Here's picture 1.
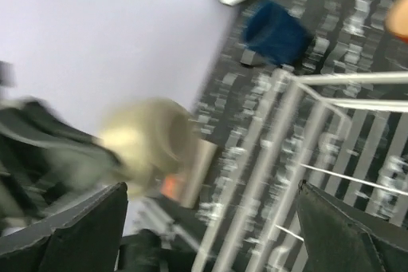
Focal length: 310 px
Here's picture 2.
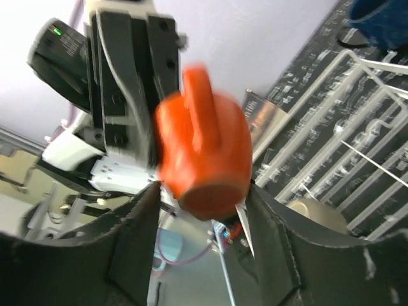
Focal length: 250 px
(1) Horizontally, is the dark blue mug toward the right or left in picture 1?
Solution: Right
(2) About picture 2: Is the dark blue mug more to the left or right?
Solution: Right
